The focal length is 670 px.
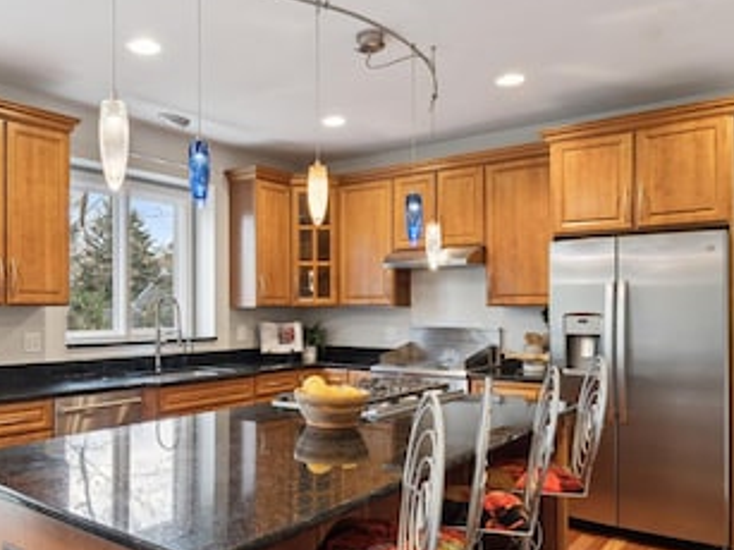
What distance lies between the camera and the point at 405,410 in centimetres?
286

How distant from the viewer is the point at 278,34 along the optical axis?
127 inches

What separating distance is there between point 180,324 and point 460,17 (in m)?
2.98

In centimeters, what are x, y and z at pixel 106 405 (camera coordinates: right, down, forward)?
(-149, 74, 359)

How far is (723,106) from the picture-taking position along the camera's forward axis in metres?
4.01

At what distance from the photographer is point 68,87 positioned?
3802mm

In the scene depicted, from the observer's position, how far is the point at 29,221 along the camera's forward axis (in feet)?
11.4

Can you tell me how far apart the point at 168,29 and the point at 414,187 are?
2.59 metres

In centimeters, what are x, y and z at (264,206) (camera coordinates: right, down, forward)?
(-86, -55, 531)

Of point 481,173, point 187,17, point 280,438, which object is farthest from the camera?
point 481,173

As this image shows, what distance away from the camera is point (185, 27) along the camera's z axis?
3077 mm

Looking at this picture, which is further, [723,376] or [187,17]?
[723,376]

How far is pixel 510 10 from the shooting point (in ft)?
10.3

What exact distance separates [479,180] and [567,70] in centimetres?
120

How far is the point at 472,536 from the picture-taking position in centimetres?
193

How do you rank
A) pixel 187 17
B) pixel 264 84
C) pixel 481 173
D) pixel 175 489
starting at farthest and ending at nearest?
pixel 481 173 → pixel 264 84 → pixel 187 17 → pixel 175 489

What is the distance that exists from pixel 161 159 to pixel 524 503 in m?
3.49

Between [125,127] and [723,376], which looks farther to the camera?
[723,376]

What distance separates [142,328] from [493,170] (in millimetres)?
2781

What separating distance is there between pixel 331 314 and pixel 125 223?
217 cm

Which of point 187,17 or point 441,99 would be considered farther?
point 441,99

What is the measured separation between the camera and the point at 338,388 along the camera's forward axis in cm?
251

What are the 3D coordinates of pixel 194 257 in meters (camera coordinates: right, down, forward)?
(-1.41, -0.14, 5.20)
